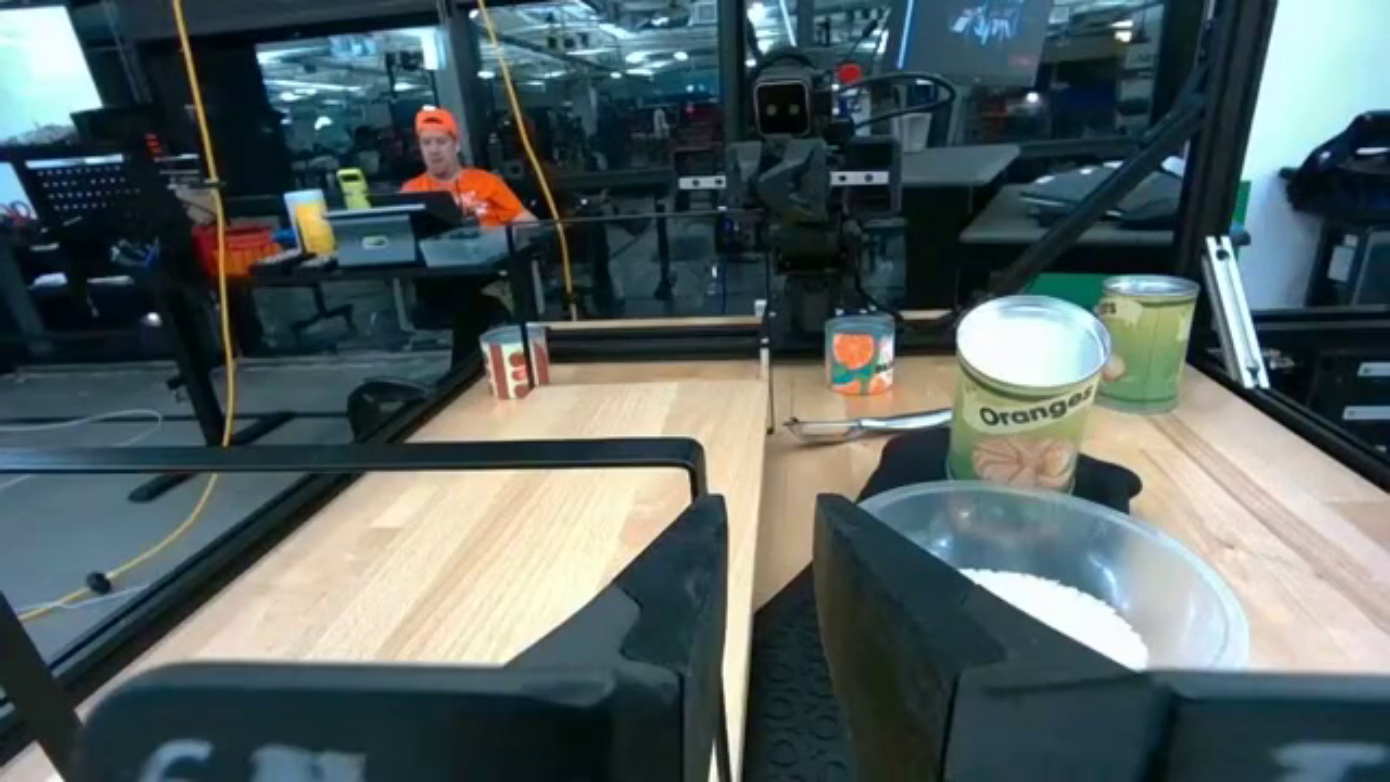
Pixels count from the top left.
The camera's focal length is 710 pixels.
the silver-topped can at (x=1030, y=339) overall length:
9.7 cm
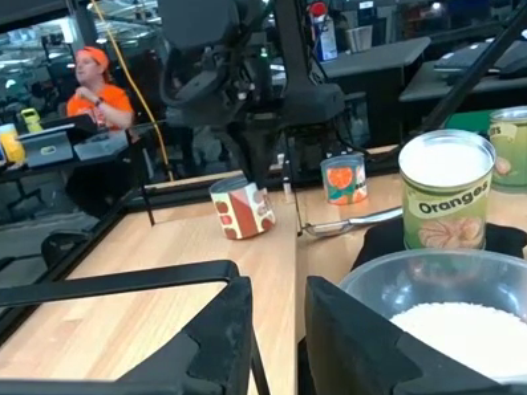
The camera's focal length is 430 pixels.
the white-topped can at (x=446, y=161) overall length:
9.6 cm
